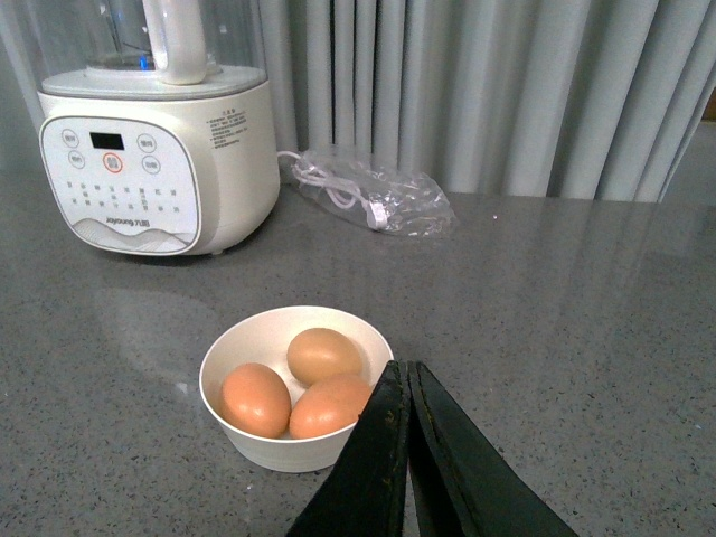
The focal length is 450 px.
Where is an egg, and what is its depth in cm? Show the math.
Position in the image: (254, 394)
Endpoints: (220, 392), (289, 406)
Span in pixels = √((289 - 220)² + (406 - 392)²) = 70 px
True span ≈ 4.3 cm
Distance from the camera = focal length × true span / span in pixels = 450 × 4.3 / 70 = 27.6 cm
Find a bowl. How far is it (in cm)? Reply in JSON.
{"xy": [262, 336], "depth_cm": 31.9}
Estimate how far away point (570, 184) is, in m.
0.684
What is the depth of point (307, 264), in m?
0.482
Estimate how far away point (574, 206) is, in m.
0.644
